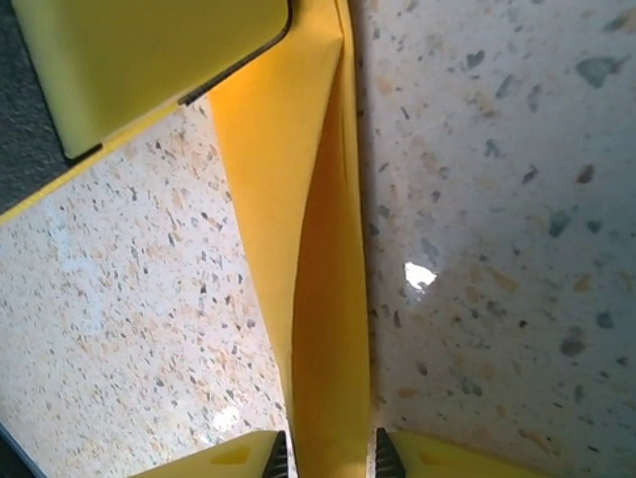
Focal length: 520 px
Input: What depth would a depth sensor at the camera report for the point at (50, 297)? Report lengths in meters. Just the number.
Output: 0.200
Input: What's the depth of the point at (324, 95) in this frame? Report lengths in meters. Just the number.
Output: 0.079
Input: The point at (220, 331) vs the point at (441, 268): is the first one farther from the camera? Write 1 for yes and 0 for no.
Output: 1
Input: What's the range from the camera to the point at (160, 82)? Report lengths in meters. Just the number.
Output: 0.064
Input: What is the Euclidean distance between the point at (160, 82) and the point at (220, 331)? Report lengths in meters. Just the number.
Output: 0.073
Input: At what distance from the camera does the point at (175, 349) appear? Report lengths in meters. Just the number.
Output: 0.143
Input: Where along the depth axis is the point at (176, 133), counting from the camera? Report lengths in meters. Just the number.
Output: 0.114
